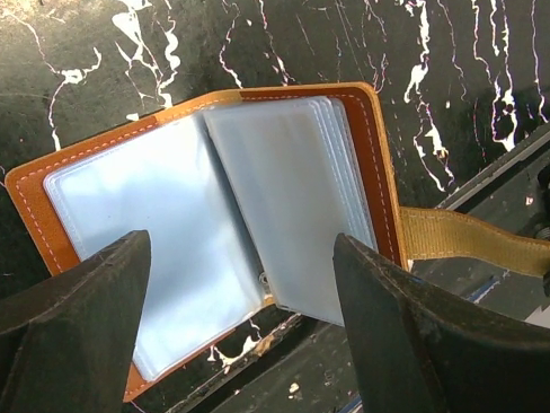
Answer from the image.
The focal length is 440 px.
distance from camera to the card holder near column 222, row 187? 18.1 centimeters.
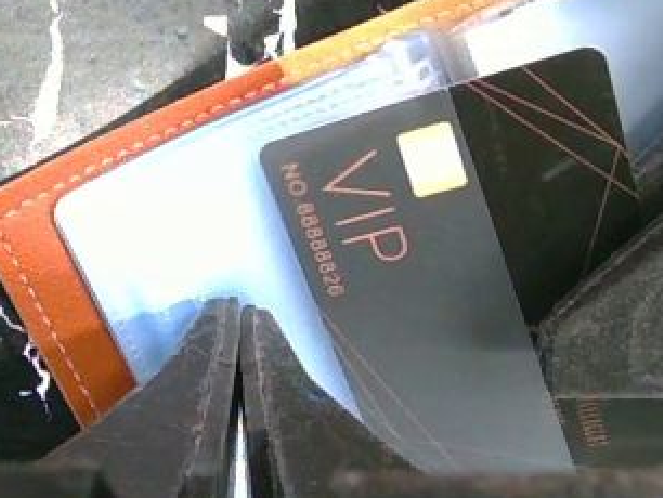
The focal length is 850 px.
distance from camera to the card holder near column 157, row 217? 14.0 centimeters.
